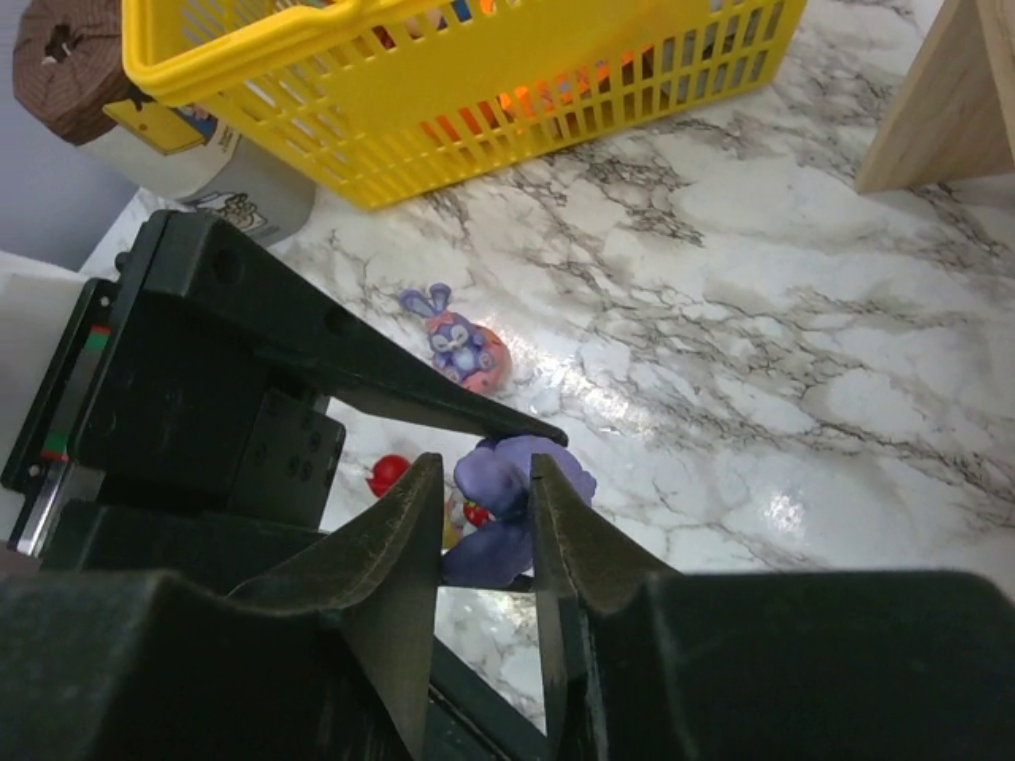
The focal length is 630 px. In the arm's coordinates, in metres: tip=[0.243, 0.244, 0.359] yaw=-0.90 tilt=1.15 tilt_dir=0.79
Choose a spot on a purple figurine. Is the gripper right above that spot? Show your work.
Purple figurine: at (492, 555)
Where the gripper would land: (504, 474)
Gap right in the image ≈ -0.006 m
Gap up in the image ≈ -0.020 m
Image right, in the arm's axes = (cos(yaw), sin(yaw)) = (cos(-0.90), sin(-0.90)) = (0.622, -0.783)
Image up, in the arm's axes = (-sin(yaw), cos(yaw)) = (0.783, 0.622)
Move = gap right × image right + gap up × image up = -0.006 × (0.622, -0.783) + (-0.020) × (0.783, 0.622) = (-0.019, -0.008) m
Goal = tip + move = (0.243, 0.244) + (-0.019, -0.008) = (0.224, 0.236) m
Distance to move = √((-0.019)² + (-0.008)²) = 0.021 m
Lined up (within 0.02 m)? 0.021 ≥ 0.02, so no
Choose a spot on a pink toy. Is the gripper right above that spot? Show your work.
Pink toy: at (470, 355)
Where the gripper would land: (504, 474)
Gap right in the image ≈ -0.109 m
Gap up in the image ≈ 0.135 m
Image right, in the arm's axes = (cos(yaw), sin(yaw)) = (cos(-0.90), sin(-0.90)) = (0.622, -0.783)
Image up, in the arm's axes = (-sin(yaw), cos(yaw)) = (0.783, 0.622)
Move = gap right × image right + gap up × image up = -0.109 × (0.622, -0.783) + 0.135 × (0.783, 0.622) = (0.038, 0.169) m
Goal = tip + move = (0.243, 0.244) + (0.038, 0.169) = (0.281, 0.413) m
Distance to move = √(0.038² + 0.169²) = 0.173 m
Lined up (within 0.02 m)? 0.173 ≥ 0.02, so no
